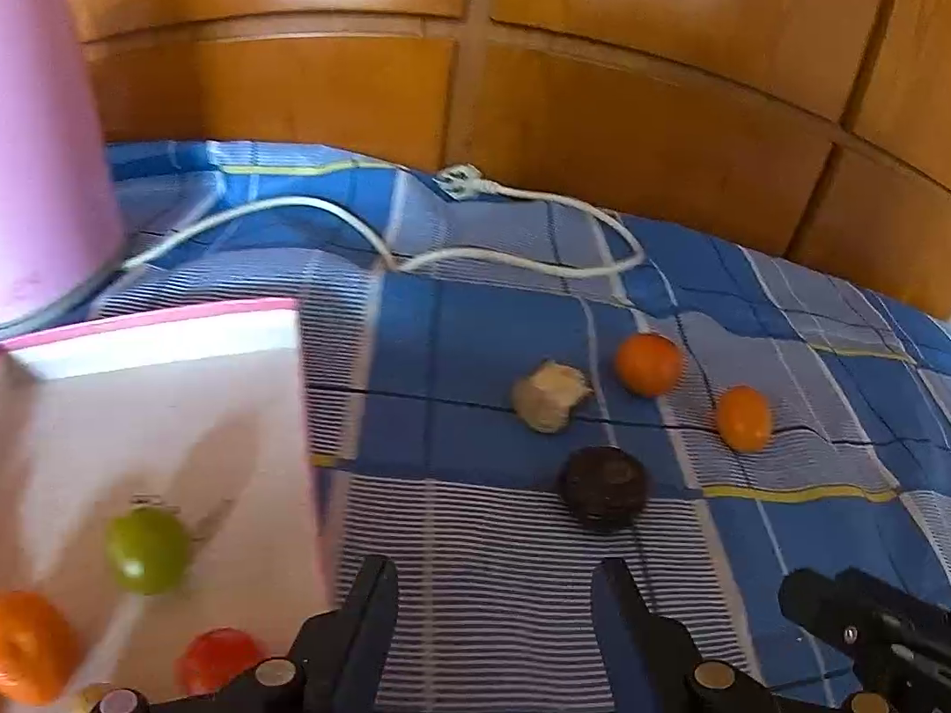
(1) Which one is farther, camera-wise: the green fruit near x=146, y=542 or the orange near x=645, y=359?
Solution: The orange.
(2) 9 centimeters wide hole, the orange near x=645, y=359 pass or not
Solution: Yes.
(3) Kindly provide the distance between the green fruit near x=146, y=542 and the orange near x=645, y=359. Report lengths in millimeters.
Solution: 259 millimeters.
